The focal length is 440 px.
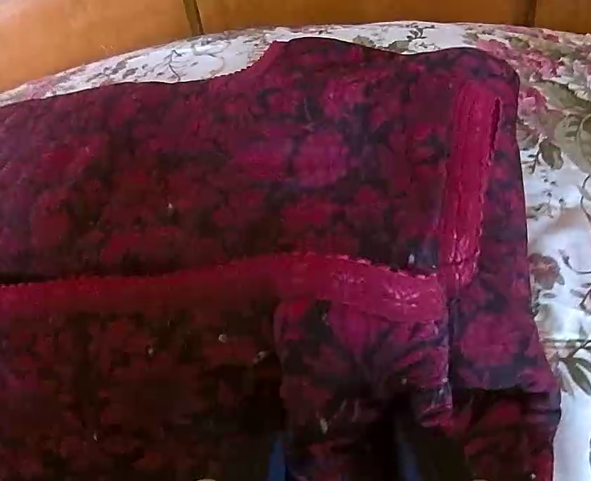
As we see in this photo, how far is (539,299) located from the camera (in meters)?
0.153

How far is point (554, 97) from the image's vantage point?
10.53 inches

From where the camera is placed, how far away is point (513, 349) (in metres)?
0.109

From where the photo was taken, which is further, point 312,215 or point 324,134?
point 324,134

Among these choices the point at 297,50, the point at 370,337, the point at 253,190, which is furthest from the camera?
the point at 297,50

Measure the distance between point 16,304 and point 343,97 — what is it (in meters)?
0.144

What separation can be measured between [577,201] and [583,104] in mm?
121

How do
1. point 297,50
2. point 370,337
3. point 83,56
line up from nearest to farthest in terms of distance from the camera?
1. point 370,337
2. point 297,50
3. point 83,56

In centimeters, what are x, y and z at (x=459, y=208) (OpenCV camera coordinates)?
(4.6, -1.0, 11.6)

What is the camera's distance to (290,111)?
16.8 cm

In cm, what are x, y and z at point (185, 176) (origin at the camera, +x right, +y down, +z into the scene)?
(-4.1, -2.5, 16.0)

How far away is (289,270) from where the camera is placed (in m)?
0.117

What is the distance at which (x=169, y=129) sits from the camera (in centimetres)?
18.3

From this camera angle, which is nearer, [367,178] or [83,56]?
[367,178]

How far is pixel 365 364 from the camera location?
0.103 metres

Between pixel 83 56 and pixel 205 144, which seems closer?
pixel 205 144

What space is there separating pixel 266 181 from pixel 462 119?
6.9 centimetres

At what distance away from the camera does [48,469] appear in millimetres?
100

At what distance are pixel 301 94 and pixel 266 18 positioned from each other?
0.363 meters

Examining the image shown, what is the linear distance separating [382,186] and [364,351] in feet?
0.171

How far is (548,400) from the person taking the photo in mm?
104

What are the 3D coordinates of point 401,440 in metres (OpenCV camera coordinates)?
(0.023, 0.043, 0.085)

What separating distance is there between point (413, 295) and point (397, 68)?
10.9 cm
